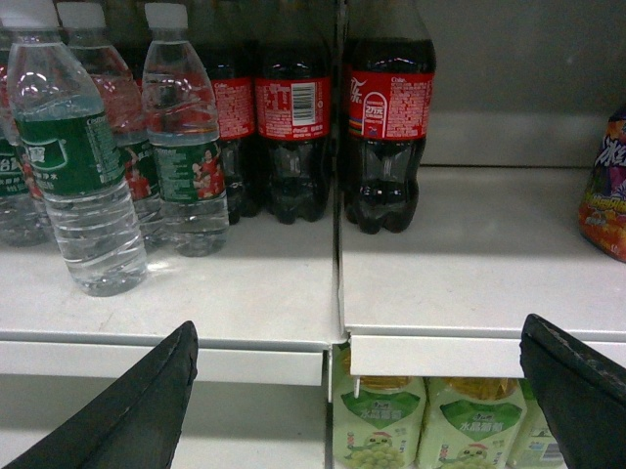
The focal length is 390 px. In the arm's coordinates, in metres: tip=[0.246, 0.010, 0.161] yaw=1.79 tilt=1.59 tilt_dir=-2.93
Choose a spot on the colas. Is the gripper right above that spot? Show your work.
Colas: at (387, 126)
Going straight down, the gripper lands: below the image
Gap right in the image ~ 0.051 m
Gap up in the image ~ 0.293 m
Image right, in the arm's axes = (cos(yaw), sin(yaw)) = (cos(1.79), sin(1.79)) = (-0.217, 0.976)
Image up, in the arm's axes = (-sin(yaw), cos(yaw)) = (-0.976, -0.217)
Move = gap right * image right + gap up * image up = 0.051 * (-0.217, 0.976) + 0.293 * (-0.976, -0.217) = (-0.297, -0.014) m
Goal = tip + move = (0.246, 0.010) + (-0.297, -0.014) = (-0.051, -0.004) m
Length of the move = sqrt((-0.297)**2 + (-0.014)**2) = 0.297 m
Lined up (within 0.02 m)? 0.297 >= 0.02, so no
